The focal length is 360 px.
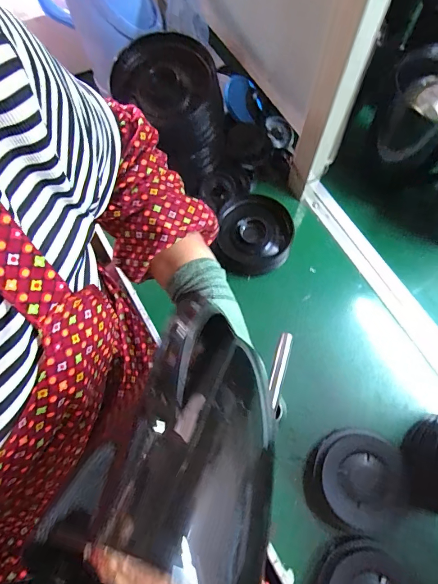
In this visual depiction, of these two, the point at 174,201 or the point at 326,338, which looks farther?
the point at 326,338

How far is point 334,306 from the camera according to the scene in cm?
55.9

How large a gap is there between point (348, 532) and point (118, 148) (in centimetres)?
52.0

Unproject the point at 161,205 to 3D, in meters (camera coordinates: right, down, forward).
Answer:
(-0.059, -0.090, 0.373)

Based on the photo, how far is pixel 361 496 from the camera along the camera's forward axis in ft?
1.50

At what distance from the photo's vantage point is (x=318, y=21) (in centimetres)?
45.3

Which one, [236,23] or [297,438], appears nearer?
[297,438]

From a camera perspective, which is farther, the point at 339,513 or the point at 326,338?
the point at 326,338

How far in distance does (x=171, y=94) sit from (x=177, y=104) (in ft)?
0.05

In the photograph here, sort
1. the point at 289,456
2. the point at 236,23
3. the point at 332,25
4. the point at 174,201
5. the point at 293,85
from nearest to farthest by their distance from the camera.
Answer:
the point at 174,201
the point at 332,25
the point at 289,456
the point at 293,85
the point at 236,23

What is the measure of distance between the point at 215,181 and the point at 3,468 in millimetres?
488

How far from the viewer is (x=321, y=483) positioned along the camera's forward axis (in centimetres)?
47.3

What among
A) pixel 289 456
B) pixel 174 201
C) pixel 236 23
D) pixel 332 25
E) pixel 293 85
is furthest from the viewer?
pixel 236 23

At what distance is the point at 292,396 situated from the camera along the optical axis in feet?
1.71

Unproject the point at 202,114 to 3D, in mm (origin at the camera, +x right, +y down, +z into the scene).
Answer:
(-23, -246, 500)

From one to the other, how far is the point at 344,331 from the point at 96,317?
382 millimetres

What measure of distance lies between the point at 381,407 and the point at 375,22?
0.47 metres

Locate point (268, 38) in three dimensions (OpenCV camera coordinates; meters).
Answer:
(0.079, -0.407, 0.576)

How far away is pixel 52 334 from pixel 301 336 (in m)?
0.38

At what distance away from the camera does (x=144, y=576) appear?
206mm

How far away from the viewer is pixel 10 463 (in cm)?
26.0

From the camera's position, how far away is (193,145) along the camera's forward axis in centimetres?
53.7

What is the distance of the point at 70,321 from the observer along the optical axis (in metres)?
0.27
